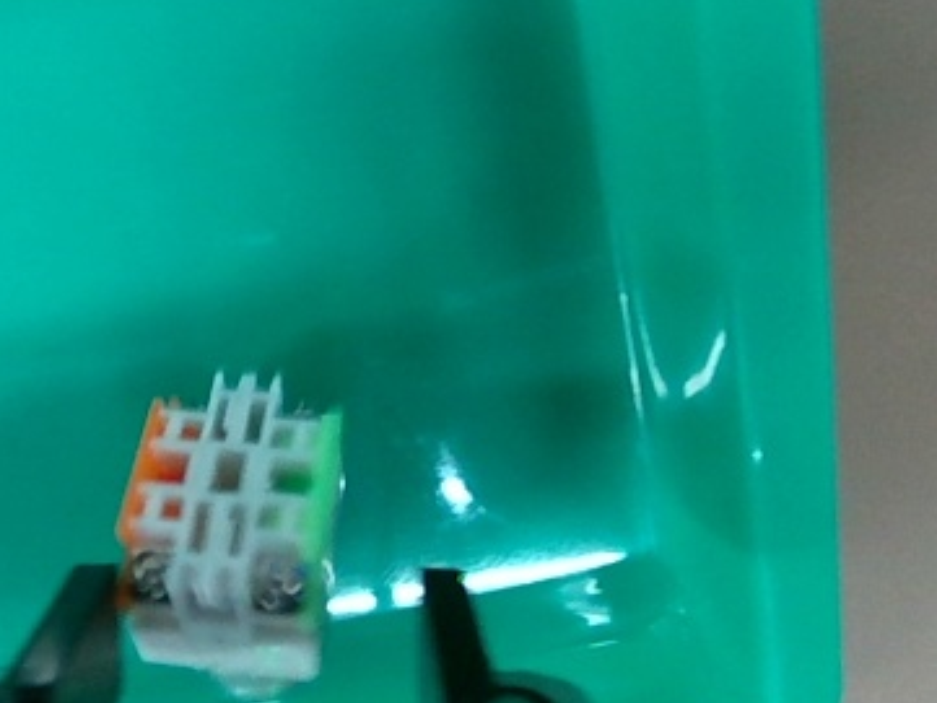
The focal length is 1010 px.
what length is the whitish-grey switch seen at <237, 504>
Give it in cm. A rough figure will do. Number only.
5
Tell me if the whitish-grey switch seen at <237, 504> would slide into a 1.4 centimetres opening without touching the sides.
No.
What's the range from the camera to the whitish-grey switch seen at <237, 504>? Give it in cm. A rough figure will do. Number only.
16
